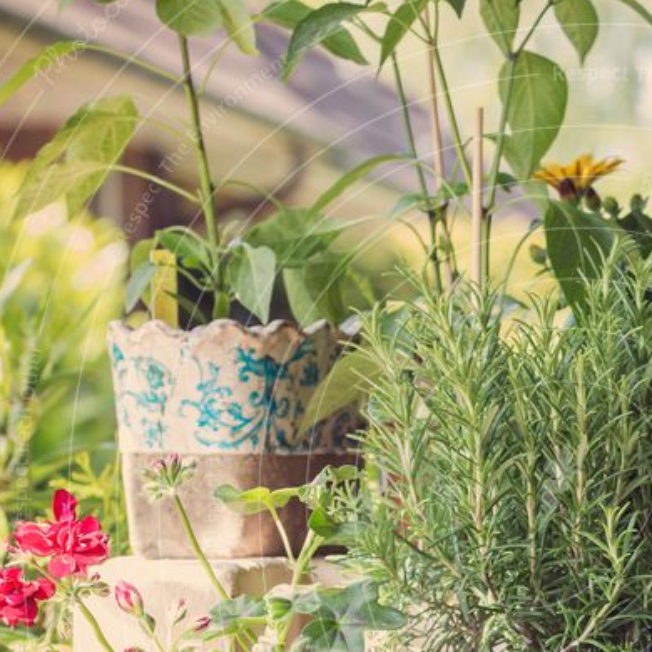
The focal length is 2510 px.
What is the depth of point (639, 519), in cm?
165.2
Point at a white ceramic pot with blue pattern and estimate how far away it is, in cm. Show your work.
Location: (221, 425)
Endpoints: (168, 557), (268, 323)
Size in pixels = sqrt((268 - 168)**2 + (557 - 323)**2) = 254 px
Physical size ~ 17.4 cm
Depth = focal length * physical size / size in pixels = 2510 * 17.4 / 254 = 171.9 cm
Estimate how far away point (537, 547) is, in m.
1.628
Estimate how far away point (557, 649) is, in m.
1.659
